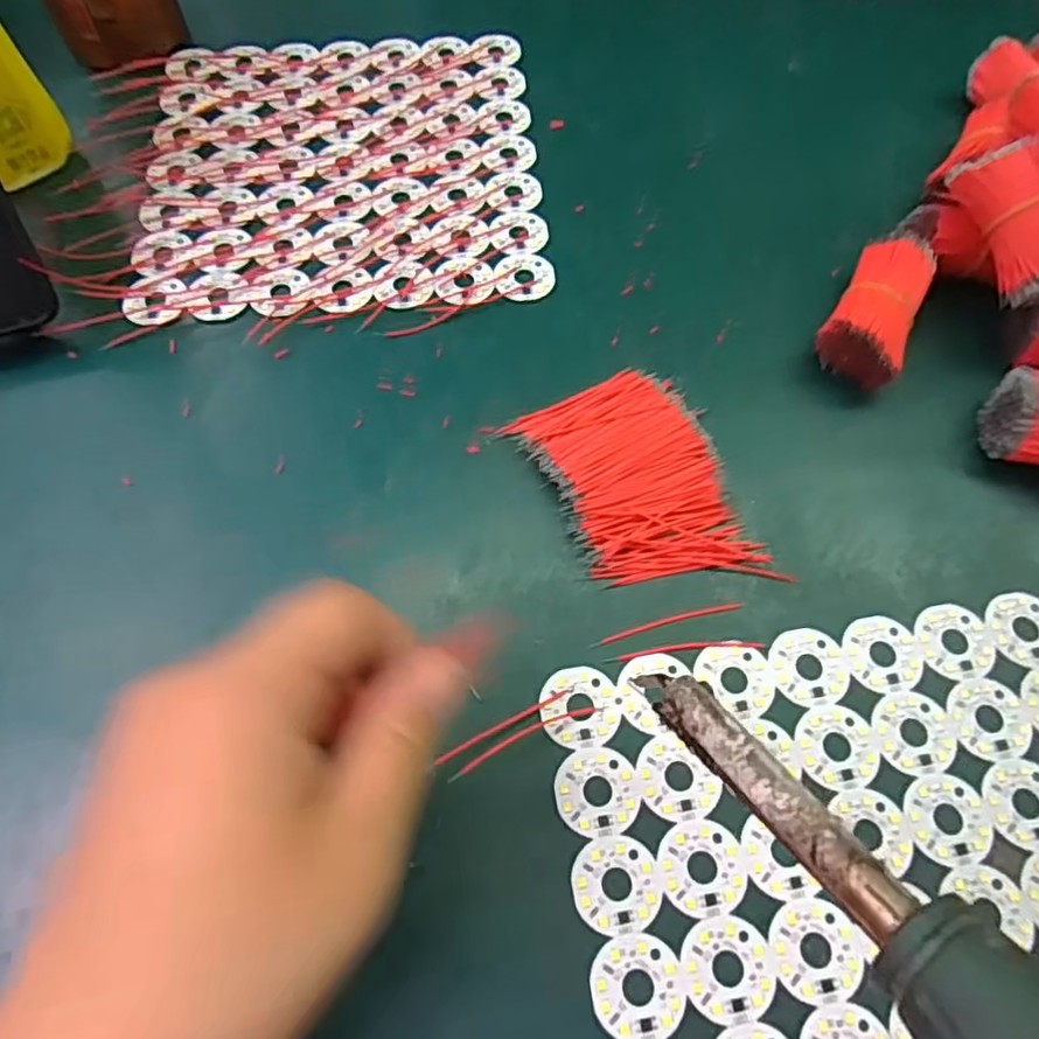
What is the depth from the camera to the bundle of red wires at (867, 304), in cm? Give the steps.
Edge pixels: (917, 240), (845, 378)
Physical size across the line of sight ≈ 7.2 cm
Size in the image = √((917 - 845)² + (378 - 240)²) = 156 px
Focal length ≈ 720 px
Distance from the camera = focal length · physical size / size in the image = 720 · 7.2 / 156 = 33.2 cm
